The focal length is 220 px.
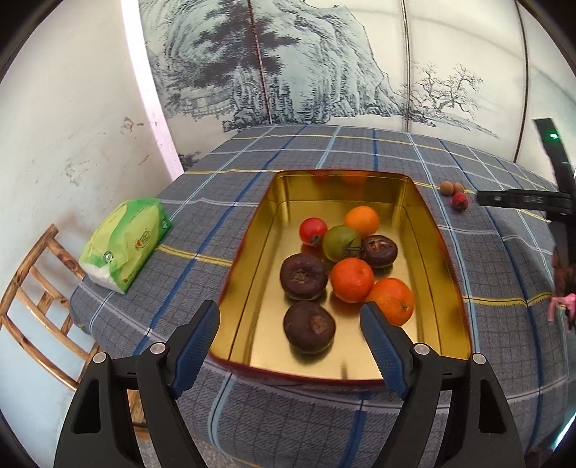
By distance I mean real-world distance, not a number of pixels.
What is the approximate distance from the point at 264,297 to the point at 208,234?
0.131 metres

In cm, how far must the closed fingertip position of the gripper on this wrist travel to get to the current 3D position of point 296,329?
3.0

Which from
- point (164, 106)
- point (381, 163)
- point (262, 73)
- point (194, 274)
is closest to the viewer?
point (194, 274)

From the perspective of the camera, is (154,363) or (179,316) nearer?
(154,363)

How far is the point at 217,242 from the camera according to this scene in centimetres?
26.9

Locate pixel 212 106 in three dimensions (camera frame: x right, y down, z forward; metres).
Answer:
(-0.298, -0.539, 0.712)

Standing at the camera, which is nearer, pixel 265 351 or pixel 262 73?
pixel 265 351

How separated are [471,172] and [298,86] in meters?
0.590

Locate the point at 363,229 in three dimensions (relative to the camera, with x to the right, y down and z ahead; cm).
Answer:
(7.8, -1.5, 22.2)

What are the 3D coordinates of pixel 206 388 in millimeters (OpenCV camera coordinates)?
(-67, 118, 143)

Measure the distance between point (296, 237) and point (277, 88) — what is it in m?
0.649

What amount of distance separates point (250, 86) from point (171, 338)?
82.5 centimetres

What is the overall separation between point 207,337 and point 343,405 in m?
0.112

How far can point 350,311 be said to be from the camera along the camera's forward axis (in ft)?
0.601

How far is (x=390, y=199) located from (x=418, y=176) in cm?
12.8

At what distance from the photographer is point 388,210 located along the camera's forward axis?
0.271 metres

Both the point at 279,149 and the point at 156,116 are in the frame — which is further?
the point at 156,116

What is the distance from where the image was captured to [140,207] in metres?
0.257

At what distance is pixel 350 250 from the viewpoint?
0.656ft

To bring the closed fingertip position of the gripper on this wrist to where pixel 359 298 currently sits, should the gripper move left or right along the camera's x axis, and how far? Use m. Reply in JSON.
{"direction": "right", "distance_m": 0.058}

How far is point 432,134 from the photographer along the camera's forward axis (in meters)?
0.591

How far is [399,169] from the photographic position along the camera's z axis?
0.359 metres

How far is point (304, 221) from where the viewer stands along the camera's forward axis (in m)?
0.233

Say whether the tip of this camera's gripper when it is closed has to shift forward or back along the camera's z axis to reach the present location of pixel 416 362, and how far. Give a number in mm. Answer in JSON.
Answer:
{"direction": "back", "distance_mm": 67}

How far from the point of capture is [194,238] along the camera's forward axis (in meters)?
0.281

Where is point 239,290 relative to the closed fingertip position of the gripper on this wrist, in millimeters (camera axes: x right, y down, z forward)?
(-42, 5, 53)

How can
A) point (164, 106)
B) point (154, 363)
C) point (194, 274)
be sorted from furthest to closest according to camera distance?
point (164, 106)
point (194, 274)
point (154, 363)
